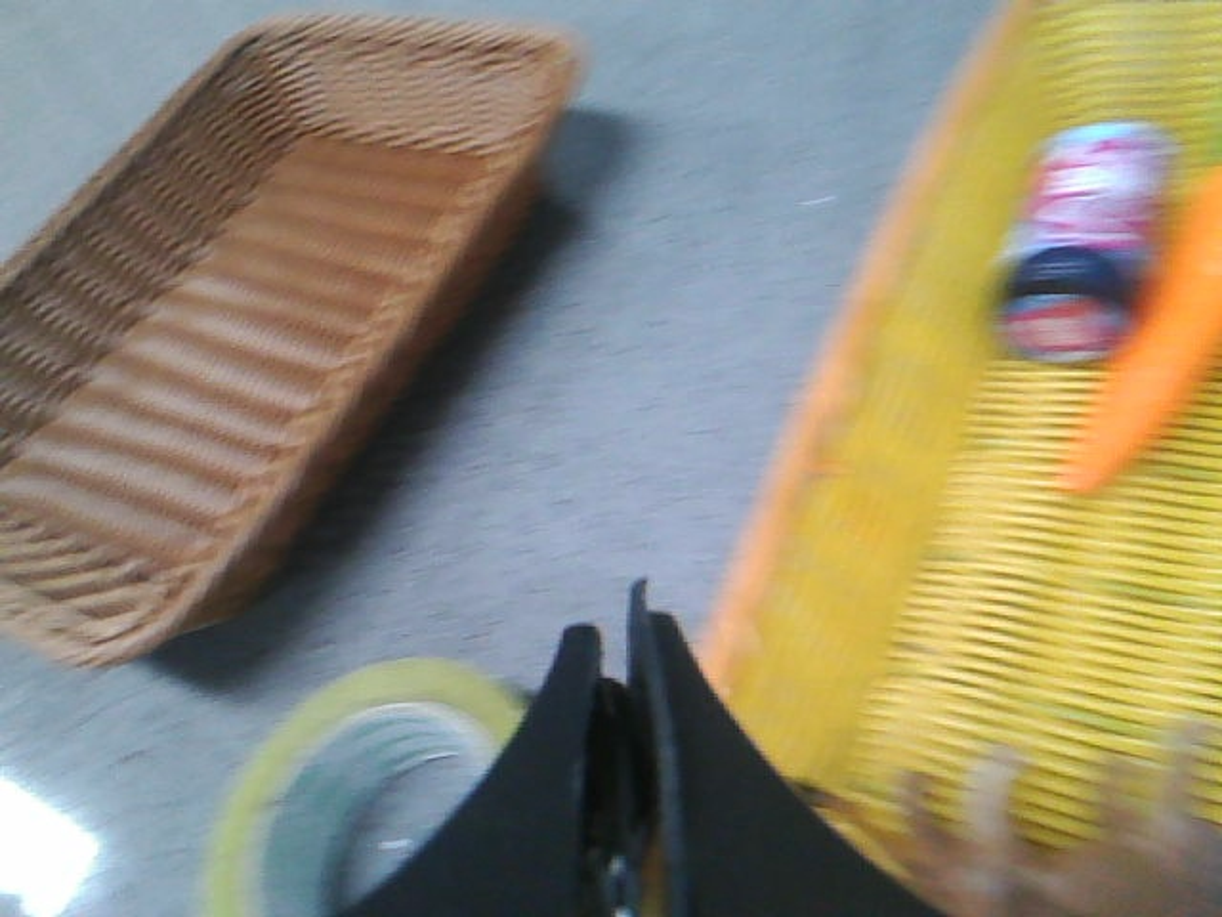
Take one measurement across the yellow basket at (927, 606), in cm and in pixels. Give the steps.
Physical size ≈ 25.7 cm
Edge pixels: (962, 73), (962, 776)
Apparent size = 776 − 73 = 703 px
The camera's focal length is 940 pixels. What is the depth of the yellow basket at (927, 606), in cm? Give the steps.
Depth = focal length × physical size ÷ apparent size = 940 × 25.7 ÷ 703 = 34.4 cm
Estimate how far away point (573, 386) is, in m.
0.42
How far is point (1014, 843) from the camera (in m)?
0.25
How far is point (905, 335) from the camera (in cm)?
33.3
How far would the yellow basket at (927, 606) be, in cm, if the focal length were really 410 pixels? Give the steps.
Depth = focal length × physical size ÷ apparent size = 410 × 25.7 ÷ 703 = 15.0 cm
